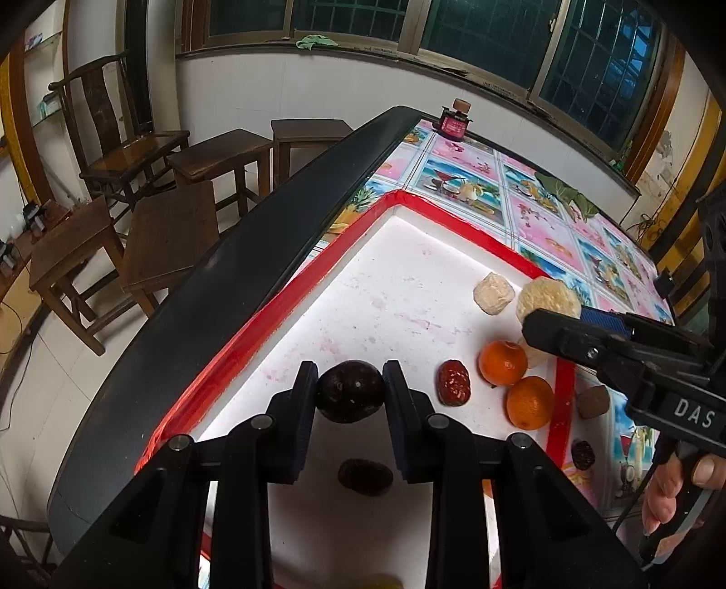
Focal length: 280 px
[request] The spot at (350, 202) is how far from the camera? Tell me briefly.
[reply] Approximately 27.5 cm.
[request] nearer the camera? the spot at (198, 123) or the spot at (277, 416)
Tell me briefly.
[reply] The spot at (277, 416), by the look of it.
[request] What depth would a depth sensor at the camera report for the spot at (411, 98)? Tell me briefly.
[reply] 101.8 cm, roughly.
